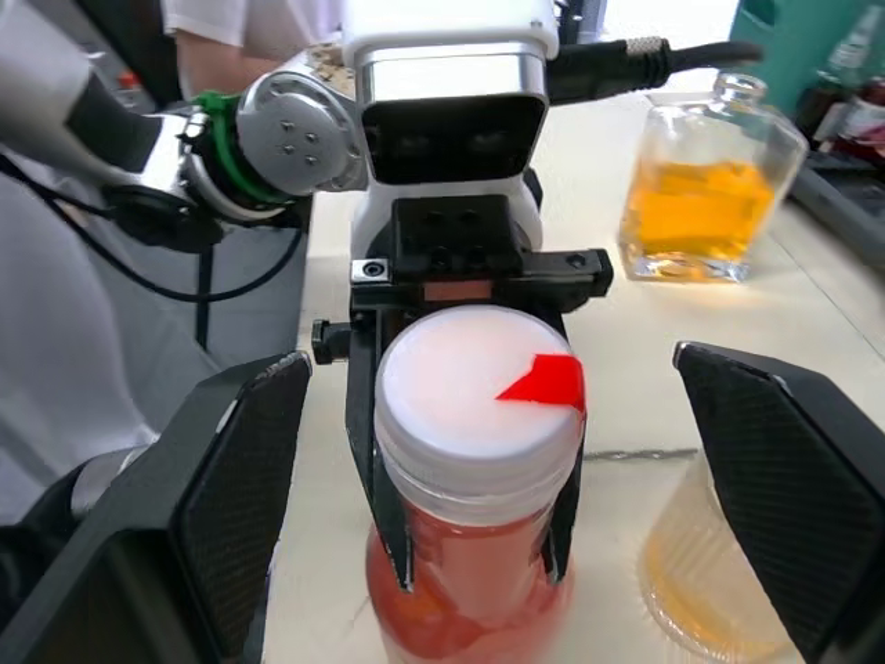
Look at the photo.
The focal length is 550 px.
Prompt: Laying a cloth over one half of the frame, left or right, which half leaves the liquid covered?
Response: right

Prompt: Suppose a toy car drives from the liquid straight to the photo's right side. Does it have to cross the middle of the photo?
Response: no

